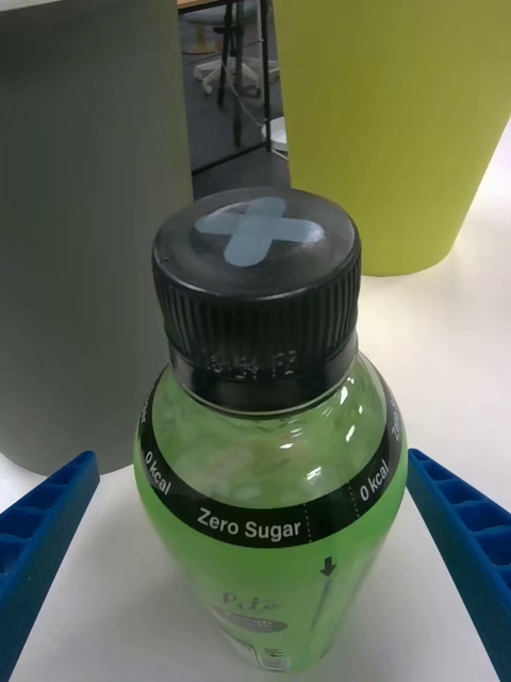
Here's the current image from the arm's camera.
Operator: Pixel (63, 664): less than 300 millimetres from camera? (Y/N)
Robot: Y.
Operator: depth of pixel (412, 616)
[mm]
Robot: Around 199 millimetres.
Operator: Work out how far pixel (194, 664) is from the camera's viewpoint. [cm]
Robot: Around 19 centimetres.
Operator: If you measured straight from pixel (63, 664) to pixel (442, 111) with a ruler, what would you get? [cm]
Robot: Around 37 centimetres.
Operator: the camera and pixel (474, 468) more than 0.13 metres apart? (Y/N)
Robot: Y.
